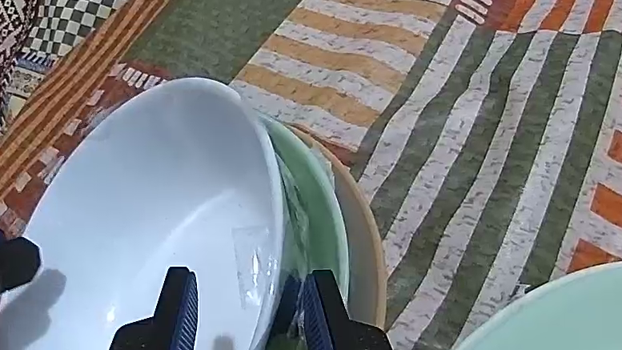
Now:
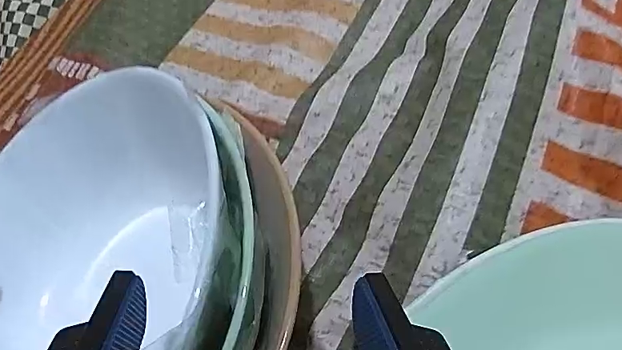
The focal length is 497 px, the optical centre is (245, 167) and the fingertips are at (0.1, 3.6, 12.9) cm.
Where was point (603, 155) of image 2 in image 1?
out of view
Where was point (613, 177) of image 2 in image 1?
out of view
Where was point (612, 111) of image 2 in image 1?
out of view
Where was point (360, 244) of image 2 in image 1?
[425, 272]
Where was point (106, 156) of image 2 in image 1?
[166, 163]
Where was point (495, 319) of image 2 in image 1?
[544, 349]
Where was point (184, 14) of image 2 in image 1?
[254, 33]
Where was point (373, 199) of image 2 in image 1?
[439, 230]
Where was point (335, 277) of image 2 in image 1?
[402, 301]
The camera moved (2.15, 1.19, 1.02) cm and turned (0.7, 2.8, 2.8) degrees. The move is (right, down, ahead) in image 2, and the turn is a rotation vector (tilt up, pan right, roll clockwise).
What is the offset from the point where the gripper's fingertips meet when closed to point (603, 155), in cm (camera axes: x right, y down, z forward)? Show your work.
Match in image 1: out of view, so can't triangulate
Depth ≈ 14.4 cm
Right of the camera ≈ 12.9 cm
Down from the camera ≈ -0.4 cm
From the fingertips = (right, down, depth) - fingertips = (12.9, -0.4, 14.4) - (0.1, 3.6, 12.9) = (12.8, -4.0, 1.5) cm
Between the fingers? no
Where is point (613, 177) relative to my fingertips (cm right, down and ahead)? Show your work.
Match in image 1: out of view, so can't triangulate
Depth ≈ 14.0 cm
Right of the camera ≈ 13.0 cm
Down from the camera ≈ 0.4 cm
From the fingertips = (right, down, depth) - fingertips = (13.0, 0.4, 14.0) - (0.1, 3.6, 12.9) = (12.9, -3.2, 1.1) cm
Between the fingers? no
